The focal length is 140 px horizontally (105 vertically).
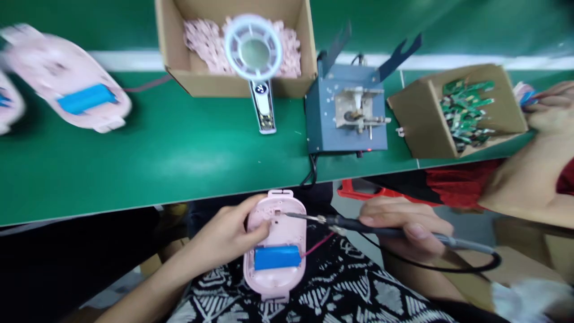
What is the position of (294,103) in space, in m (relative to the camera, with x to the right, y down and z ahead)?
(0.028, -0.152, 0.274)

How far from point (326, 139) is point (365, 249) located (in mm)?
287

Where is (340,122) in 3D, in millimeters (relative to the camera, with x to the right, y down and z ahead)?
(92, -80, 214)

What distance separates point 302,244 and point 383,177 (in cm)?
61.6

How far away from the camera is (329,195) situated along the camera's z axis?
0.43m

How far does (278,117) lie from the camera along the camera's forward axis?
26.6 cm

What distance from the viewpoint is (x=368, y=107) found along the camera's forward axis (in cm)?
21.7

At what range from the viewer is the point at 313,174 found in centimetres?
27.7

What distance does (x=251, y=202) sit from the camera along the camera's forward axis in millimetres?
210

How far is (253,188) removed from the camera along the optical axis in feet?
0.88

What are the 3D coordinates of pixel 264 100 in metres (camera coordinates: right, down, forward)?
(-0.021, -0.111, 0.192)

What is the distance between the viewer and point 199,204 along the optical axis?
15.15 inches

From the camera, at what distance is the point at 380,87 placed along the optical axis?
0.750 ft

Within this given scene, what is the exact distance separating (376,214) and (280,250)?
15.8cm

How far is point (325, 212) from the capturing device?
44.8 centimetres

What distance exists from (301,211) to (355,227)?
0.08 metres
